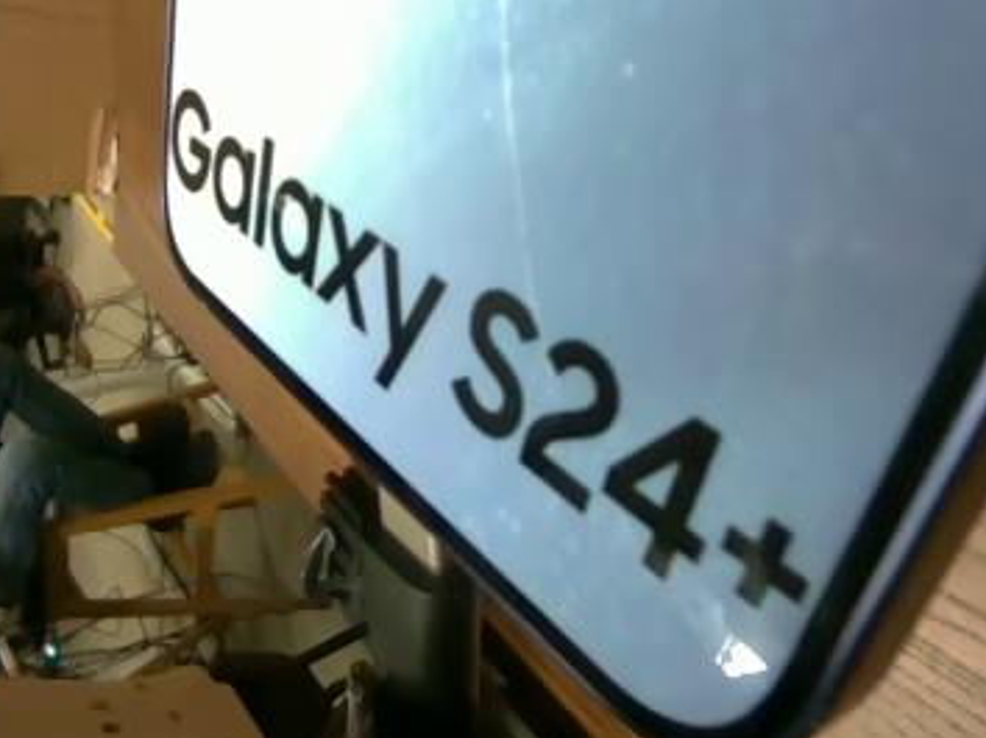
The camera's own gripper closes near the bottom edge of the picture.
Operator: can u tell if the phone is left or right of gripper
Robot: right
Operator: In the eye-in-hand camera, how far vertically is the phone from the gripper's approach line, in cm? A rough figure will do. Number only. Count down as positive.
Robot: -6
